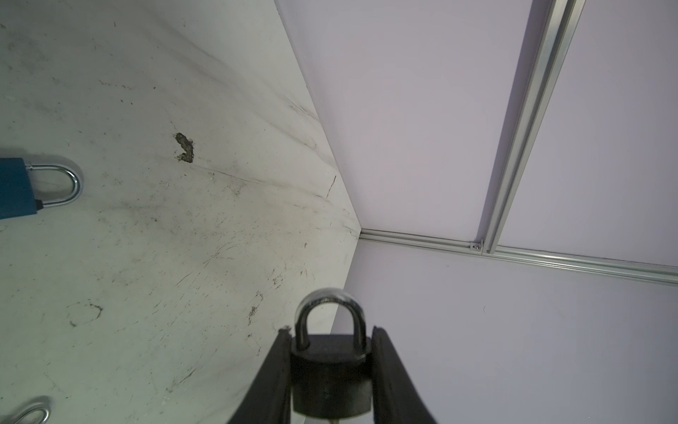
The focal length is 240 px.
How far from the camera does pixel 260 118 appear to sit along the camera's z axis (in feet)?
1.22

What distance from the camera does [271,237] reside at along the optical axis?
1.368 ft

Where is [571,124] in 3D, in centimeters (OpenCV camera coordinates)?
(38.9, -12.8, 38.8)

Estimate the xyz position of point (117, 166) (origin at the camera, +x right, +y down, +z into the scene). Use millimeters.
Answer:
(-198, -36, 219)

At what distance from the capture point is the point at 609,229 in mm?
520

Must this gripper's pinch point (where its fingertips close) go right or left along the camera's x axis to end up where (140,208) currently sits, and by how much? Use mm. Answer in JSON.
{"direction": "left", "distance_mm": 191}

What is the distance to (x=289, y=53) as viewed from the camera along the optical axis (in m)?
0.42

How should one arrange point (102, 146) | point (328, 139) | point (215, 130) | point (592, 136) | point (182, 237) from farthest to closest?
point (328, 139) > point (592, 136) > point (215, 130) > point (182, 237) > point (102, 146)

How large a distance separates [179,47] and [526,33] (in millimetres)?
445

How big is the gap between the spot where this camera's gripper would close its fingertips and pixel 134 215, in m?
0.24

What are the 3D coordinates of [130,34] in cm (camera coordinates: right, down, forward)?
(-18.7, -15.1, 22.1)

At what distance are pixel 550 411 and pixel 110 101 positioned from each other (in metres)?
0.88

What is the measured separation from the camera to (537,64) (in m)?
0.33

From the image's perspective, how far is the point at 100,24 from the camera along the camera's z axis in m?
0.20

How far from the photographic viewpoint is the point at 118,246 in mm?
224

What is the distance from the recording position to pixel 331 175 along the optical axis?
1.977 ft

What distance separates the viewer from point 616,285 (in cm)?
58.3

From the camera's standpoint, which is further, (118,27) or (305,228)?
(305,228)

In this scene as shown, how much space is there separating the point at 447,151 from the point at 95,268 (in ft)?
1.88

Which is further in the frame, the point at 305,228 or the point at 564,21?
the point at 305,228

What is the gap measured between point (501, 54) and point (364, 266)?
629 millimetres

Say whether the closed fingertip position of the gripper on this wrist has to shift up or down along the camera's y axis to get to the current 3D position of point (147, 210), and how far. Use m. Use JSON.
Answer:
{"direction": "up", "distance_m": 0.049}

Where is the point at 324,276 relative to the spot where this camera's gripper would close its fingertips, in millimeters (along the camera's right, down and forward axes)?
(-21, 110, 516)

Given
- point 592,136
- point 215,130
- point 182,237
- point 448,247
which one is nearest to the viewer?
point 182,237

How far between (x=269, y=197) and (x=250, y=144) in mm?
87

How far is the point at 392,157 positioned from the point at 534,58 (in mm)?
292

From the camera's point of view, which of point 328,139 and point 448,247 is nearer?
point 328,139
